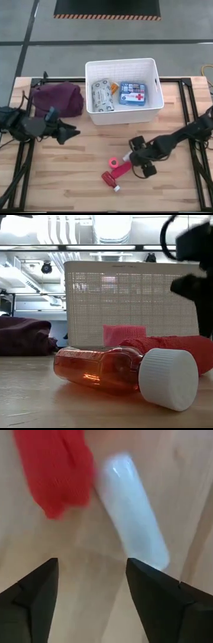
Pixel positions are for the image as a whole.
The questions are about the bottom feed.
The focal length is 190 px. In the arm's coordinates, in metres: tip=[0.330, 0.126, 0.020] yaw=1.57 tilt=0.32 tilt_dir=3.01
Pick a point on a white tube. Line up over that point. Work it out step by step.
White tube: at (136, 510)
Going straight down, the gripper lands at: (93, 562)
Error right in the image ≈ 0.029 m
Error up in the image ≈ 0.036 m
Image right, in the arm's axes = (cos(yaw), sin(yaw)) = (cos(1.57), sin(1.57)) = (0.001, 1.000)
Image up, in the arm's axes = (-sin(yaw), cos(yaw)) = (-1.000, 0.001)
Move = error right × image right + error up × image up = 0.029 × (0.001, 1.000) + 0.036 × (-1.000, 0.001) = (-0.036, 0.029) m
New position = tip + move = (0.330, 0.126) + (-0.036, 0.029) = (0.294, 0.155) m
Length of the move = √((-0.036)² + 0.029²) = 0.046 m
Lined up before the move (within 0.02 m)? 0.046 ≥ 0.02, so no
